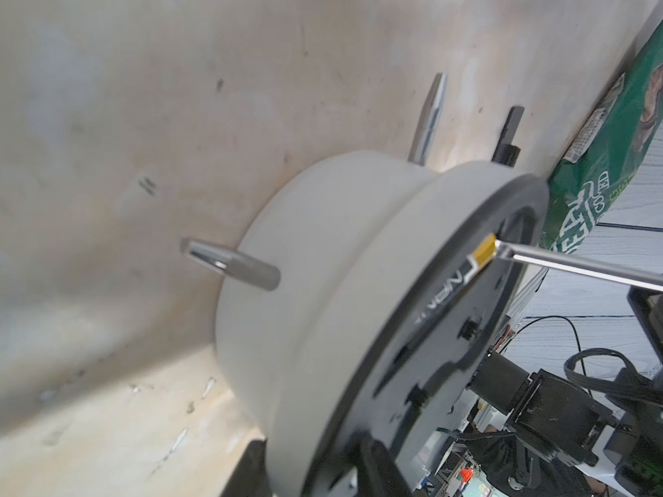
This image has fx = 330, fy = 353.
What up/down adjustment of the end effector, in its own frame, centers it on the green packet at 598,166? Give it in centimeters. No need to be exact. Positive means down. -2
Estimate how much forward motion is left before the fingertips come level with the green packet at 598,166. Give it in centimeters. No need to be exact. 25
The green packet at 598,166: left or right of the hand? right
